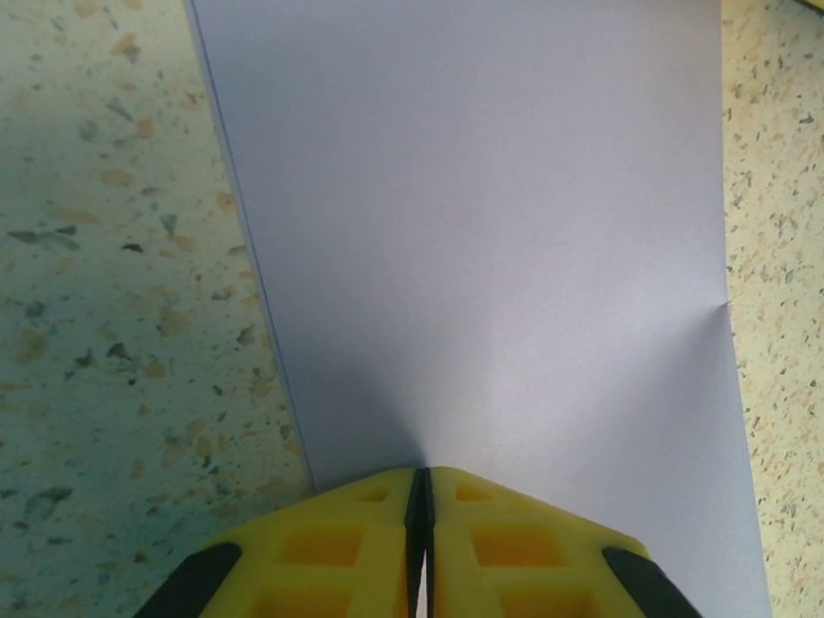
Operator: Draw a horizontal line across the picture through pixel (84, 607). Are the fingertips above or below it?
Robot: Above.
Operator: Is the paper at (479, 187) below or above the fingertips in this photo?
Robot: Above.
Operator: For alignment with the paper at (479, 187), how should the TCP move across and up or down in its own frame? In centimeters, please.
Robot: 1.0 cm right and 5.3 cm up.
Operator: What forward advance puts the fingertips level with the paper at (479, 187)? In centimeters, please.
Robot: ~1.6 cm.
